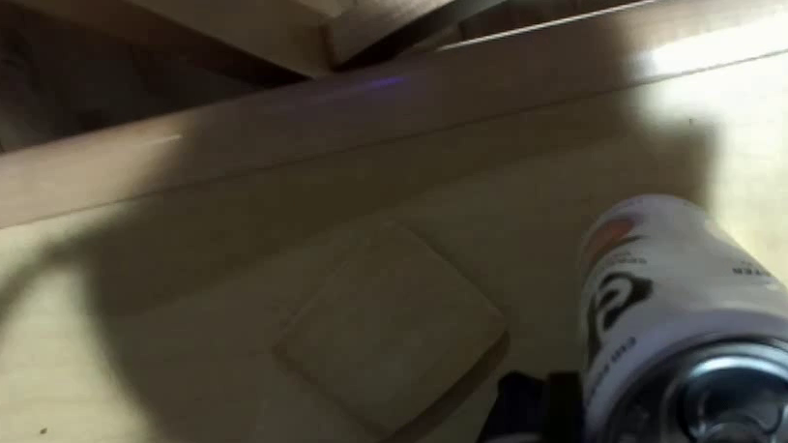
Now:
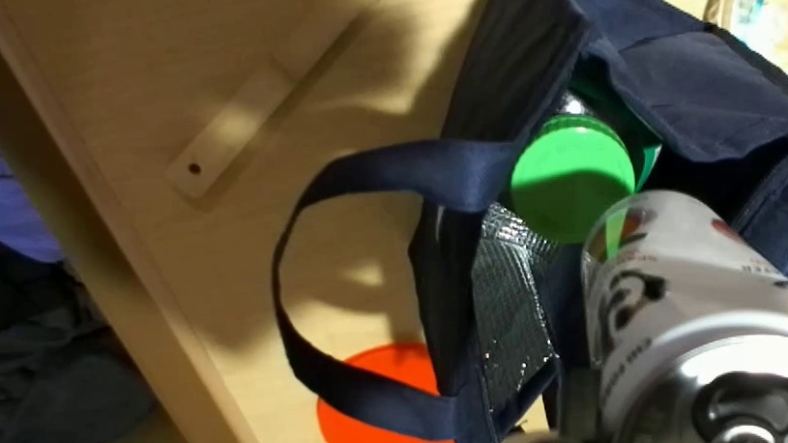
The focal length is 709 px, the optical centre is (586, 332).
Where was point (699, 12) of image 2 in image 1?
out of view
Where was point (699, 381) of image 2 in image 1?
moved
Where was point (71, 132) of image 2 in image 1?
out of view
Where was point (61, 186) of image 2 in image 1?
out of view
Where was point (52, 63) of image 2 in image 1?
out of view
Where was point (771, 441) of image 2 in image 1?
moved
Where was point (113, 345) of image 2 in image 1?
out of view
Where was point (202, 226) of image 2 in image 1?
out of view
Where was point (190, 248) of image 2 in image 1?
out of view
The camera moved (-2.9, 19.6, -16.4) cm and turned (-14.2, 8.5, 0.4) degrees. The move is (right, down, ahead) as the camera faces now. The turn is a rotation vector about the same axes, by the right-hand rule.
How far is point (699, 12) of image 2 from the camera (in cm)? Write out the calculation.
In image 1: out of view, so can't triangulate
Estimated depth: about 48.3 cm
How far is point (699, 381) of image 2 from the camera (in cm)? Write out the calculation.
In image 1: it moved, so can't triangulate
Estimated depth: about 14.2 cm
